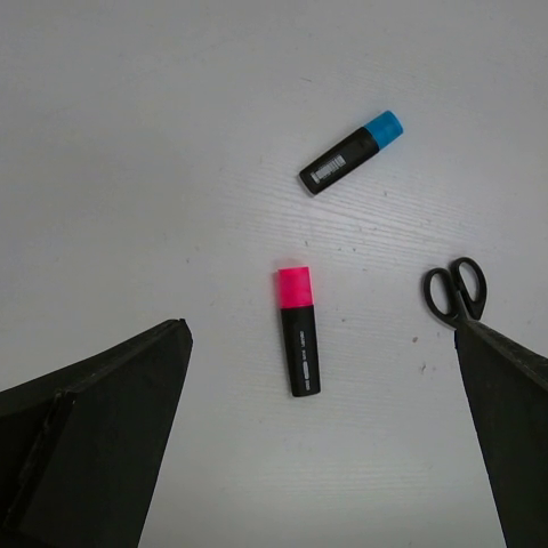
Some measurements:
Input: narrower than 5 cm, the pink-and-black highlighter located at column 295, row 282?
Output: yep
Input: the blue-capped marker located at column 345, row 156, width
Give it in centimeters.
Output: 2.6 cm
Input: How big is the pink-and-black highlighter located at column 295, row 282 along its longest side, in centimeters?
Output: 10.2 cm
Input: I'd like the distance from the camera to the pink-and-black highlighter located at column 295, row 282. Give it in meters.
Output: 0.360 m
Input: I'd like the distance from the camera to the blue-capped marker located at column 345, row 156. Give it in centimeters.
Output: 38.6 cm
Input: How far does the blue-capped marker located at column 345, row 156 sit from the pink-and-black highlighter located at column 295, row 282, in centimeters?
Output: 11.9 cm
